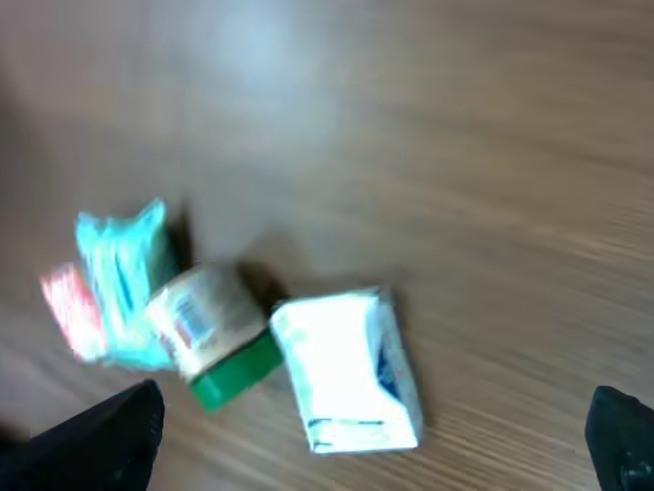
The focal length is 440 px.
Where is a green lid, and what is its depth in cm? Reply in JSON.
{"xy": [237, 373], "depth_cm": 28.2}
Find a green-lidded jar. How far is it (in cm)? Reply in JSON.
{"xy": [207, 319], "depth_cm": 28.3}
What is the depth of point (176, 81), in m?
0.321
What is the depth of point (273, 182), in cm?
31.1
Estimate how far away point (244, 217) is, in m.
0.324
